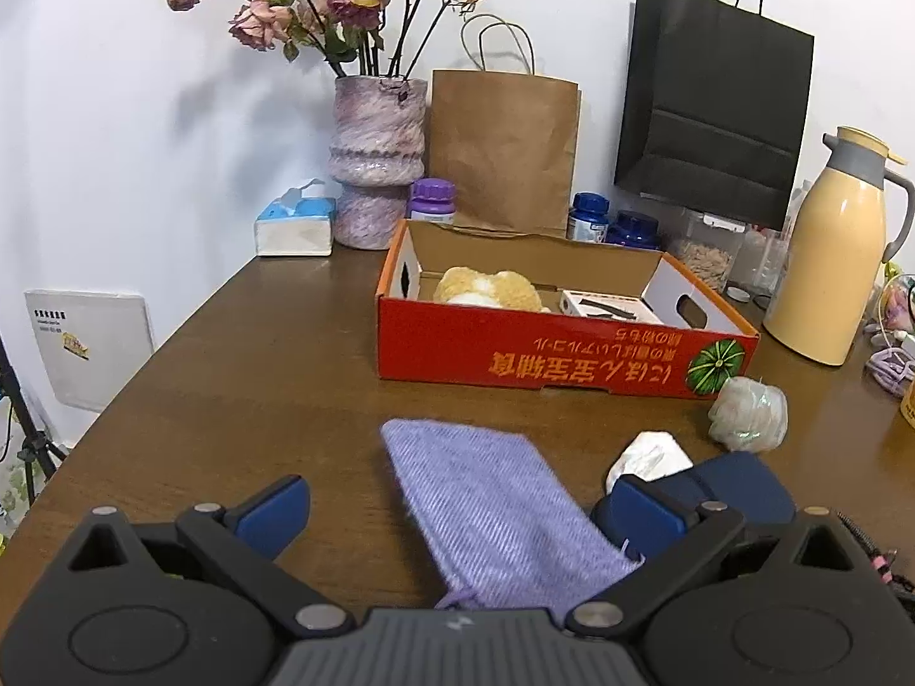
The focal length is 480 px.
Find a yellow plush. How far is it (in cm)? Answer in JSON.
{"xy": [462, 286], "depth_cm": 40.3}
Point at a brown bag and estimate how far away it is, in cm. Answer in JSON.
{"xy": [501, 131], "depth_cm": 58.1}
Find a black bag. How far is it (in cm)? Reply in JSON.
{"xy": [716, 77], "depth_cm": 48.9}
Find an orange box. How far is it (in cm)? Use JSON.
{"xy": [427, 341], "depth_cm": 34.6}
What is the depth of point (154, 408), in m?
0.300
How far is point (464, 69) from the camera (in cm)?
59.5
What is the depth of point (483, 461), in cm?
24.6
